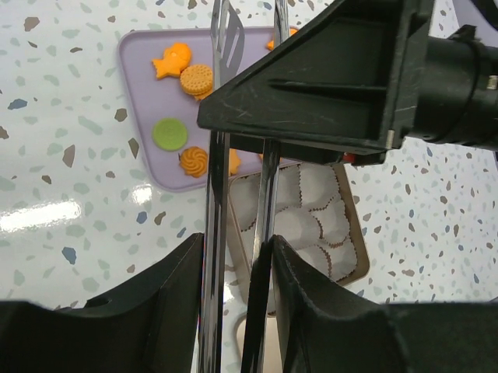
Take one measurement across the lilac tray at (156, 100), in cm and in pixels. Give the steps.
Physical size ≈ 22.4 cm
Edge pixels: (164, 30), (170, 191)
Apparent size = sqrt((170 - 164)^2 + (191 - 30)^2) = 161 px
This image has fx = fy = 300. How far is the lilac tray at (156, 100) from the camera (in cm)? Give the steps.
Depth = focal length * physical size / apparent size = 300 * 22.4 / 161 = 41.7 cm
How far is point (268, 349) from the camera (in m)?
0.422
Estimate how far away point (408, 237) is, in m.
0.553
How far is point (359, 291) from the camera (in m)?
0.497
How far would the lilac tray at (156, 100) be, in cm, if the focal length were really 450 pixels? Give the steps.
Depth = focal length * physical size / apparent size = 450 * 22.4 / 161 = 62.6 cm
